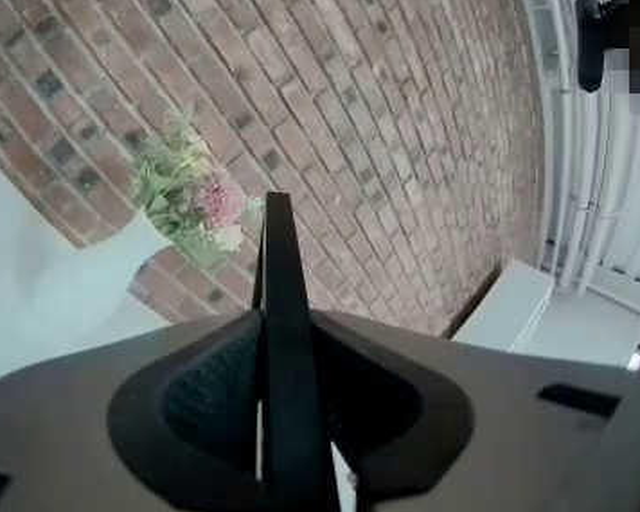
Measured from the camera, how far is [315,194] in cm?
64.3

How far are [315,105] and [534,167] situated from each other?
1617mm

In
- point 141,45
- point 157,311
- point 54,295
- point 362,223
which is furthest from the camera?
point 362,223

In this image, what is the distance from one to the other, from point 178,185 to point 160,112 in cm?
23.0

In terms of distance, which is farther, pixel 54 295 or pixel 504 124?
pixel 504 124

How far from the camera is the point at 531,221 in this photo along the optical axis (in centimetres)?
172.0

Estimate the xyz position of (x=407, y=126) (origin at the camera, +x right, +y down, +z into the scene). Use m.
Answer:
(0.258, -0.354, 0.704)

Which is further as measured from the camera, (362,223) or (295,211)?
(362,223)

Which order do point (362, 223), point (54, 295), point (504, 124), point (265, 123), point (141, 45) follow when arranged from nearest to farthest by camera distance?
point (54, 295)
point (141, 45)
point (265, 123)
point (362, 223)
point (504, 124)

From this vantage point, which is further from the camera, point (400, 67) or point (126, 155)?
point (400, 67)

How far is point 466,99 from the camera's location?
805 millimetres

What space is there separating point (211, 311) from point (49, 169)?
18.44 inches

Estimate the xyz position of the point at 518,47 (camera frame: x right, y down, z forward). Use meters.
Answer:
(0.979, -0.884, 0.897)

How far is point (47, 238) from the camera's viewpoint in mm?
339

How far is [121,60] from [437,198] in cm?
98.8

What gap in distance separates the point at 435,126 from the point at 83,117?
3.015 ft

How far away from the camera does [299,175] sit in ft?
1.944

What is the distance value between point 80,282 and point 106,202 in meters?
0.228

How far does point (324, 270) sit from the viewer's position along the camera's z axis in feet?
2.555

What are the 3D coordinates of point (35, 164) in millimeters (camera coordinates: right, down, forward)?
(-493, -125, 305)

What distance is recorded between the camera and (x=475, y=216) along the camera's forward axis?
45.52 inches

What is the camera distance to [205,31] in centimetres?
34.6

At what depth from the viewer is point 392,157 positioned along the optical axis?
0.723 meters
